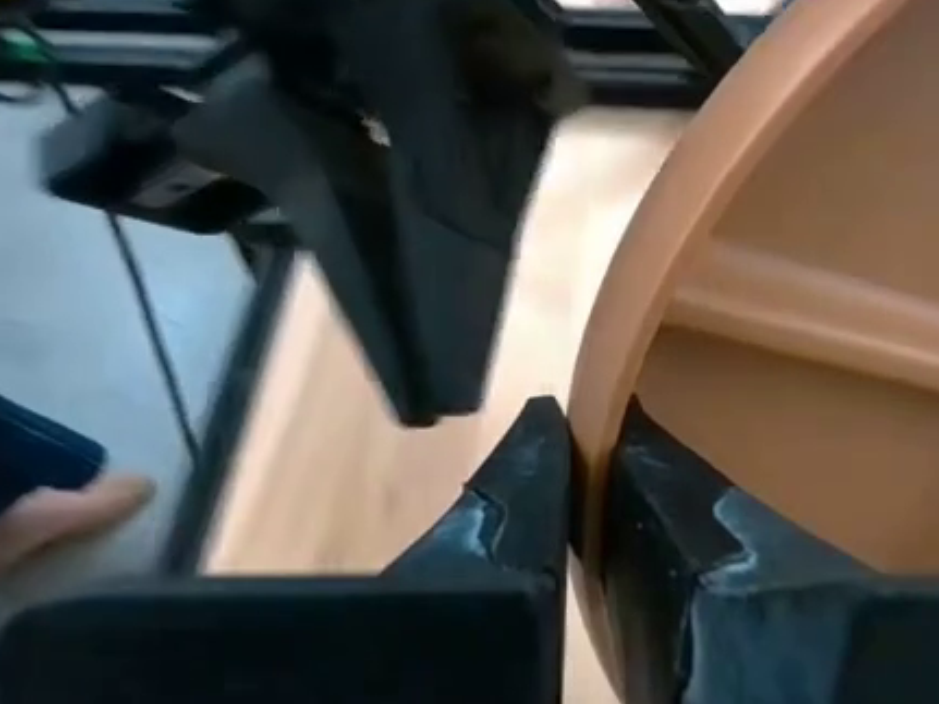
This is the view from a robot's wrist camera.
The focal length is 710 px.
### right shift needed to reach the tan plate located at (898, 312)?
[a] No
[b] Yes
b

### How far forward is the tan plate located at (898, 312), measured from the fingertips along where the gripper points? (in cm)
0.6 cm.

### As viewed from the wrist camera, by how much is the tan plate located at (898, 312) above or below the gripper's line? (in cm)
1.8 cm up.

